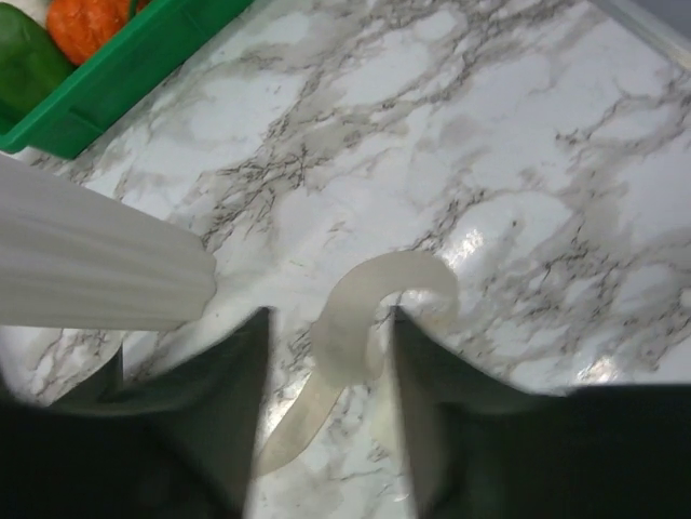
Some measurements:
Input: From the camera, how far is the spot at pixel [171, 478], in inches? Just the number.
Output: 2.5
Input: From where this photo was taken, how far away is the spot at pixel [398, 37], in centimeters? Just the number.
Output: 33.8
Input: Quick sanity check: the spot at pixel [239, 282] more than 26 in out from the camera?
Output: nope
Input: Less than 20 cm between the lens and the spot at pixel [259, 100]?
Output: nope
